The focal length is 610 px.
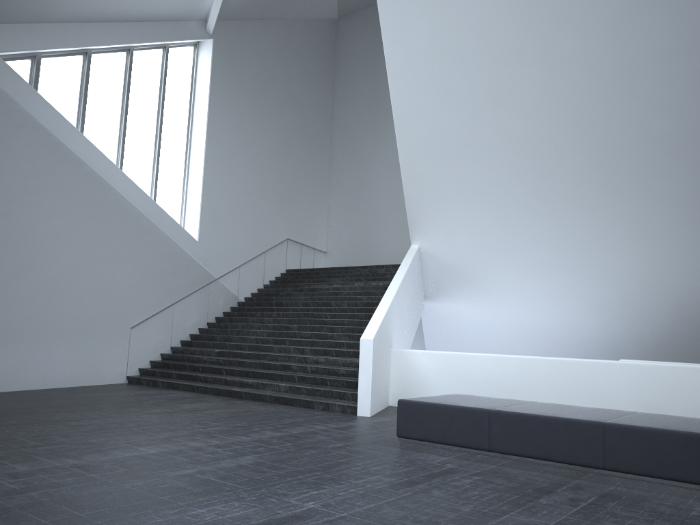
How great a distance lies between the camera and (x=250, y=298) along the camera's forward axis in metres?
18.6

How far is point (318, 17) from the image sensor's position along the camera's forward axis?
939 inches

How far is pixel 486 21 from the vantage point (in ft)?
33.1

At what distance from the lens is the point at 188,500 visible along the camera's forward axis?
4.53m

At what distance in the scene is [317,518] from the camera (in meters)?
4.21

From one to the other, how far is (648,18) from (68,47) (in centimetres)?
1083

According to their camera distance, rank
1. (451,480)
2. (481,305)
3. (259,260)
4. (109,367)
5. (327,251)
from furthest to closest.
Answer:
(327,251) → (259,260) → (481,305) → (109,367) → (451,480)

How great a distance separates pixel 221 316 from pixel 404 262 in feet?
20.3

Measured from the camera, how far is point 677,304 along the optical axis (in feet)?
39.3

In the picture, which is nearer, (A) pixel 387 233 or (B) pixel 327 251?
(A) pixel 387 233

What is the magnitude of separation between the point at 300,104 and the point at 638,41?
15.2m

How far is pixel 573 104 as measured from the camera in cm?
1021

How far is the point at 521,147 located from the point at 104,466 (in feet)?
29.8

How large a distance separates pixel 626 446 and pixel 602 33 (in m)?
6.33

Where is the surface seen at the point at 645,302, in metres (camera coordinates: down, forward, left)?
(0.82, 12.44, -6.07)

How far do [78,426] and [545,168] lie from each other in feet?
29.5

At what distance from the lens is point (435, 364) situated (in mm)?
11167

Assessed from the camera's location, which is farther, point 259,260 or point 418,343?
point 418,343

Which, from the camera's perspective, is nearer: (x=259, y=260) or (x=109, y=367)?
(x=109, y=367)

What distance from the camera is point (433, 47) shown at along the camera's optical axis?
11069 millimetres

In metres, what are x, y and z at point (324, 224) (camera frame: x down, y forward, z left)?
(-1.53, 24.48, 1.04)

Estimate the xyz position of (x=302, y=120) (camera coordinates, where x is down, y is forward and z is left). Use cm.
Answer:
(-530, 2266, 178)

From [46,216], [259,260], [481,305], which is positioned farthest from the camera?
[259,260]
